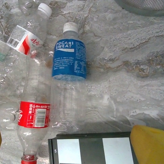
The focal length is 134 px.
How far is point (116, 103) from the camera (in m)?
0.252
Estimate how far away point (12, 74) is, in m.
0.305
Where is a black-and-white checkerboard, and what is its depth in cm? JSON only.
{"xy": [92, 150], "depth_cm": 21.6}
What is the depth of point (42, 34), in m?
0.305
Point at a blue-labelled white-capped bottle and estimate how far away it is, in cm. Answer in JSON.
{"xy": [69, 58], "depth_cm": 23.5}
